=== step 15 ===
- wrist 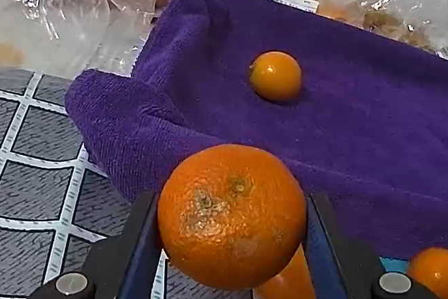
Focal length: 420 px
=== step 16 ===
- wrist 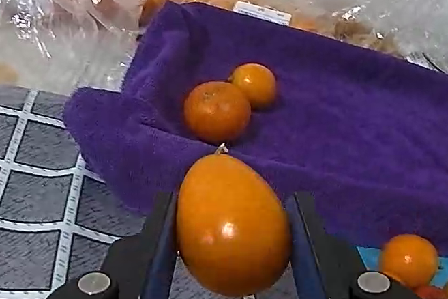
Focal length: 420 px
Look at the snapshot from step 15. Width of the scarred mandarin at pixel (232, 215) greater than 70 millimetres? Nope.
